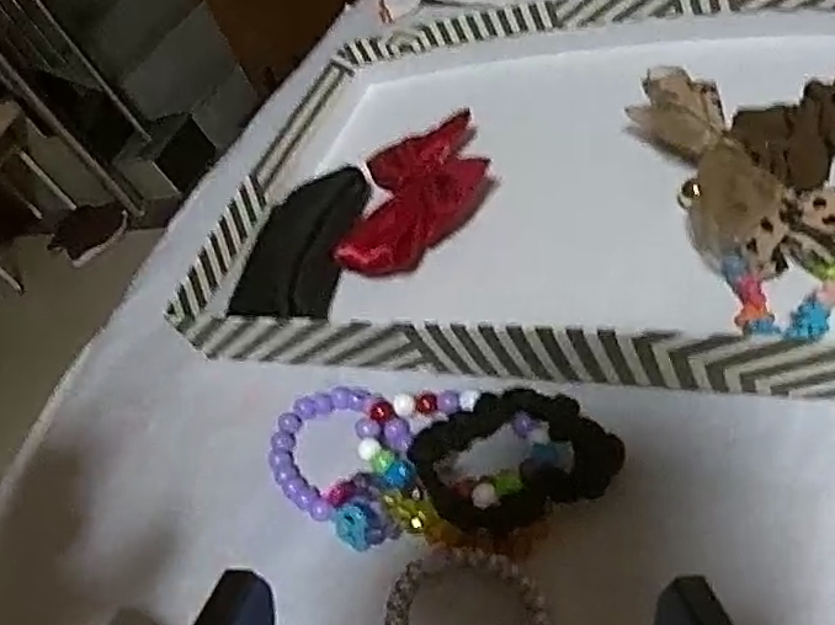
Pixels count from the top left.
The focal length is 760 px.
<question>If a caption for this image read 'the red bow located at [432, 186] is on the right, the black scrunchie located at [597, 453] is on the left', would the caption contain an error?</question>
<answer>yes</answer>
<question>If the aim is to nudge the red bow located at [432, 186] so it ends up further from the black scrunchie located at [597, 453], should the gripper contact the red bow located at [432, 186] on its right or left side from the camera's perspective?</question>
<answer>right</answer>
